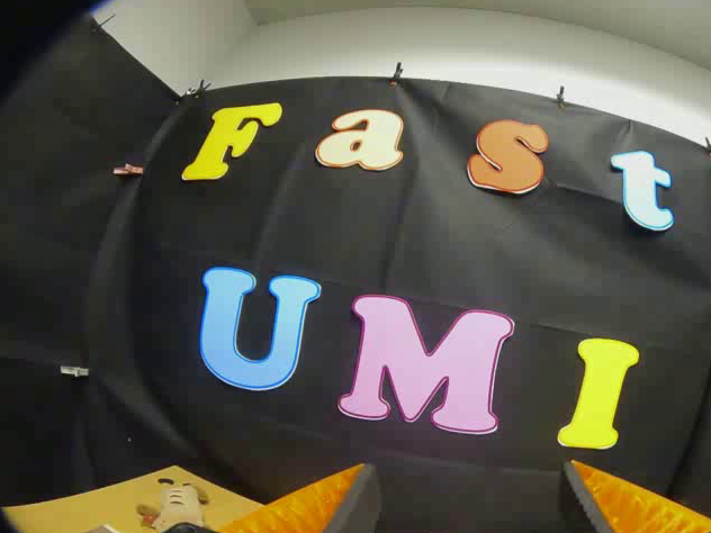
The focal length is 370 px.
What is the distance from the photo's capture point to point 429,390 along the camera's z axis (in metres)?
0.72

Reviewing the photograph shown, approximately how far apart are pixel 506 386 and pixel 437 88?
0.95 metres

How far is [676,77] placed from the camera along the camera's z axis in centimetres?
84.4

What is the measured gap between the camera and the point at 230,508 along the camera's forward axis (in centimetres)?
66.4

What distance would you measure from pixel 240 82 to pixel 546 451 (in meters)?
1.76

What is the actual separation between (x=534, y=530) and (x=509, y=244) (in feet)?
2.58

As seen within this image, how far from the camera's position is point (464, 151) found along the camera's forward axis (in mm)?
878

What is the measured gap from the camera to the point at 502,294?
0.75 metres

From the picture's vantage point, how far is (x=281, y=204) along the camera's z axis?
3.163 ft

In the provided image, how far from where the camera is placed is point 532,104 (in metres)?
0.89

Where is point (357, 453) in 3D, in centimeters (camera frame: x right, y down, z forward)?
(-2.3, 46.5, 72.4)

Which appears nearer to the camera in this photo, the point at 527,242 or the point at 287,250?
the point at 527,242

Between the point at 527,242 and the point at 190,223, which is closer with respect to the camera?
the point at 527,242

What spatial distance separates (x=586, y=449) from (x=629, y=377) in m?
0.22

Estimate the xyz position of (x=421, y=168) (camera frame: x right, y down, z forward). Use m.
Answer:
(0.149, -0.284, 0.887)

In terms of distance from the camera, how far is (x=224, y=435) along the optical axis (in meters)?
0.84

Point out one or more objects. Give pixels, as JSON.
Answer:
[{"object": "small tan stuffed toy", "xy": [174, 503]}]

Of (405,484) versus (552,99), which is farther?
(552,99)
